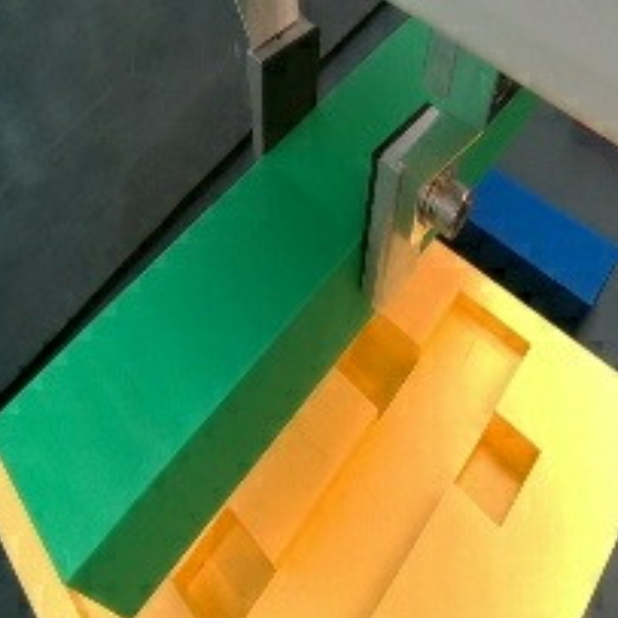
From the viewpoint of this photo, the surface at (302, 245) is 13 cm away.
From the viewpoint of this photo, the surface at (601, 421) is 21 cm away.
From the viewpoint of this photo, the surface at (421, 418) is 23 cm away.
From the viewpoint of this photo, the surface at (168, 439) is 10 cm away.
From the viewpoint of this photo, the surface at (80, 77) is 33 cm away.
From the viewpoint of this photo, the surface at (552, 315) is 28 cm away.
